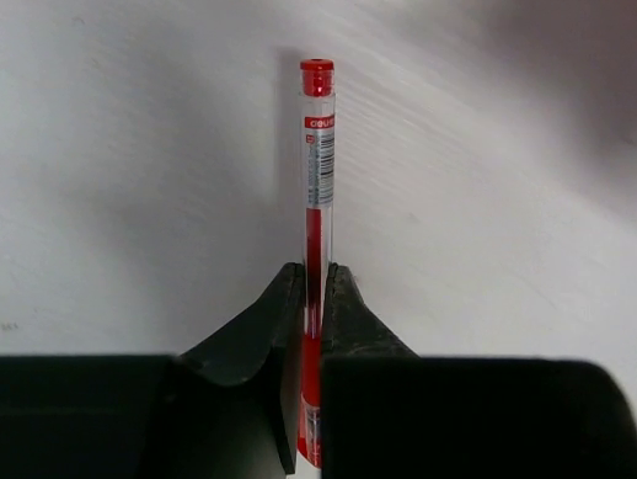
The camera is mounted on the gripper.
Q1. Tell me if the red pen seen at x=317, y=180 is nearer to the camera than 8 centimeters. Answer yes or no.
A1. No

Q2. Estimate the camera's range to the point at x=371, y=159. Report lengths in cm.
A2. 14.9 centimeters

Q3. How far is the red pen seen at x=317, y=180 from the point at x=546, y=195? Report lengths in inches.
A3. 3.1 inches

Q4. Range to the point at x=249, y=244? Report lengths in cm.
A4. 16.2 centimeters

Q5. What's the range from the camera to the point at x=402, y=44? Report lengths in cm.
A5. 13.2 centimeters

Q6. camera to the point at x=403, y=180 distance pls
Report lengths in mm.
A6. 153 millimeters

